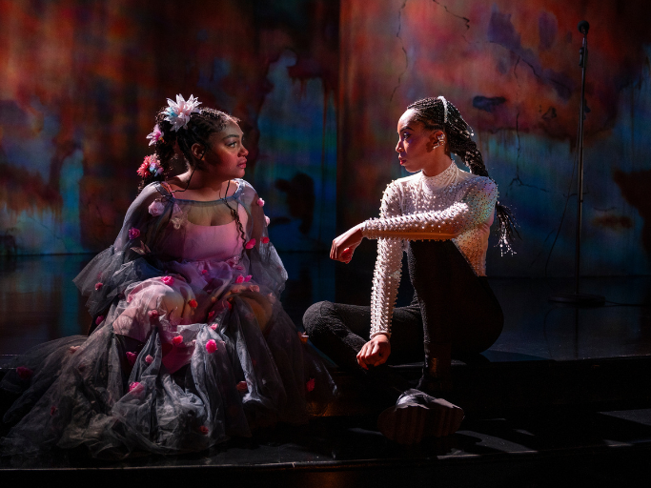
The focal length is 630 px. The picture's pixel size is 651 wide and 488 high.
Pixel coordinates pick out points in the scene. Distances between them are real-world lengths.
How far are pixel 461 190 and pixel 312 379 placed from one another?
0.80 m

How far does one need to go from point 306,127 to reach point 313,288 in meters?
3.09

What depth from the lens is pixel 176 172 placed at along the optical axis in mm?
2407

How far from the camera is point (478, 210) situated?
2.03 m

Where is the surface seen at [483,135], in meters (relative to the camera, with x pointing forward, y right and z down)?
(4.68, 1.19, -0.82)

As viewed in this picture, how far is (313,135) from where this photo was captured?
6.82 metres

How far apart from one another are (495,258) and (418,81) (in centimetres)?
149

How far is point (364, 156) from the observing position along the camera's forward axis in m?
5.43

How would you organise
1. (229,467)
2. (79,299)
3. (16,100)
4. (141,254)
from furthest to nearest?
(16,100)
(79,299)
(141,254)
(229,467)

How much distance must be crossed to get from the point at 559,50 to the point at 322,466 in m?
3.92

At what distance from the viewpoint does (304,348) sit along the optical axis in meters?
2.08

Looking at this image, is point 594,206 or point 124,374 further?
point 594,206

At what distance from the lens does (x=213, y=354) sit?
1916 mm

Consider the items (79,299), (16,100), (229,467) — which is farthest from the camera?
(16,100)

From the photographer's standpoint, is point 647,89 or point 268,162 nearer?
point 647,89

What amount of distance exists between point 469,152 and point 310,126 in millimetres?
4792

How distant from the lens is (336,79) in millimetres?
6859

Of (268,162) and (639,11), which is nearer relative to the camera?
(639,11)

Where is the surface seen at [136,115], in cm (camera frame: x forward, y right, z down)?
(628, -187, -127)

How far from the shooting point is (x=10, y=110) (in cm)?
598

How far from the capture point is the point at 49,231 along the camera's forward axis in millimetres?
6225

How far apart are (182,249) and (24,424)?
0.71m

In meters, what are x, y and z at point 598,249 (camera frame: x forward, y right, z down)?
(4.79, 2.12, 0.04)
